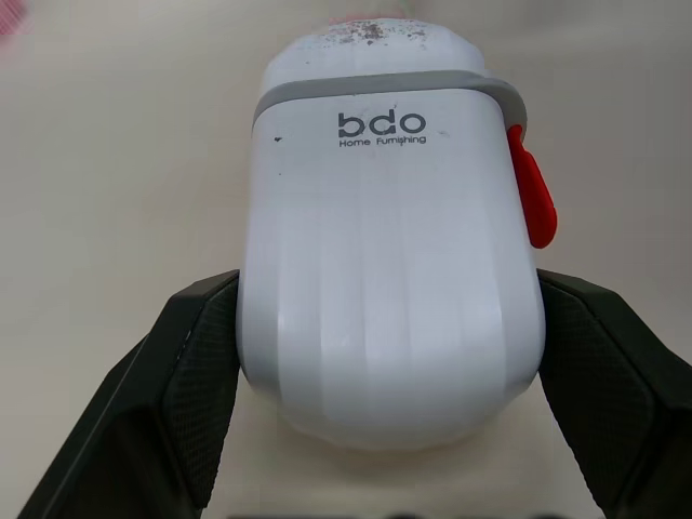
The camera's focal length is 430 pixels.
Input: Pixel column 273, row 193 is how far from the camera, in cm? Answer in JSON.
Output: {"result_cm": 8.8}
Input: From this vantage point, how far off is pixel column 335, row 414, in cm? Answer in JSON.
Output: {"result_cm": 7.1}
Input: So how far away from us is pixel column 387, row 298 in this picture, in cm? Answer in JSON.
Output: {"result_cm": 7.5}
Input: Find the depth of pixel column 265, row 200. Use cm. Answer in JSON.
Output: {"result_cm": 8.8}
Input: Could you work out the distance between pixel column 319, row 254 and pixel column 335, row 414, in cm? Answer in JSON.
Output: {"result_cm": 2.9}
